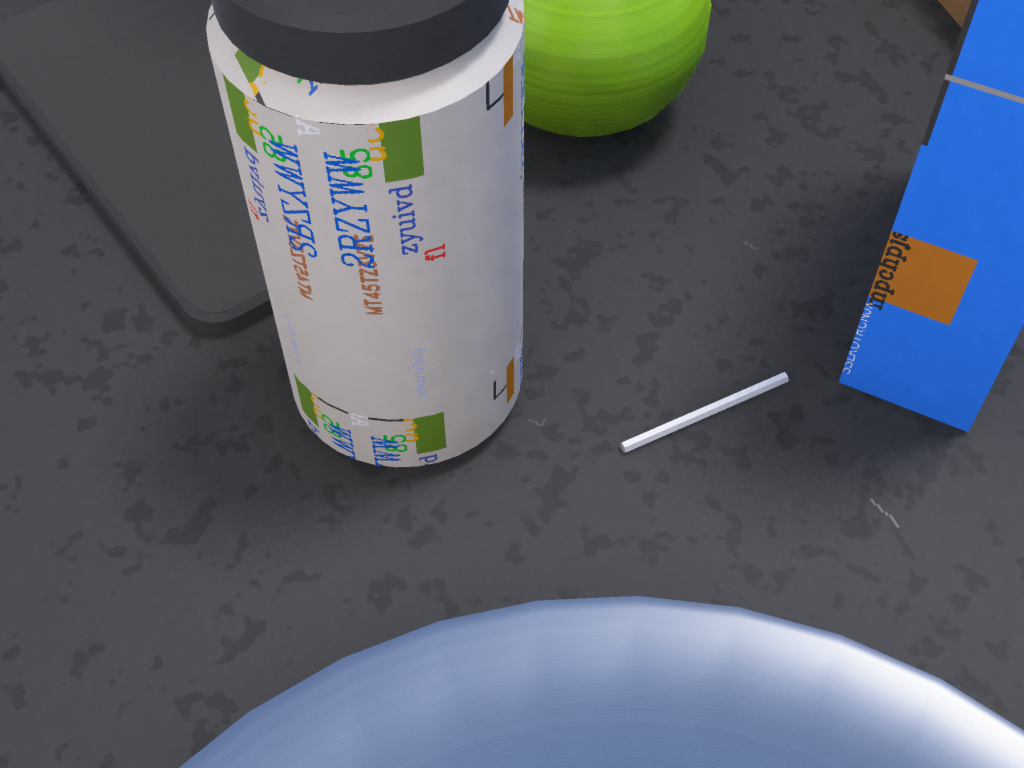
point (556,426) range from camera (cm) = 33.2
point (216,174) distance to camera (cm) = 37.4
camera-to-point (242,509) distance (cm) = 31.7
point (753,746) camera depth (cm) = 26.9
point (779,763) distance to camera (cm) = 26.8
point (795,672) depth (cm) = 27.4
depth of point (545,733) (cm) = 27.1
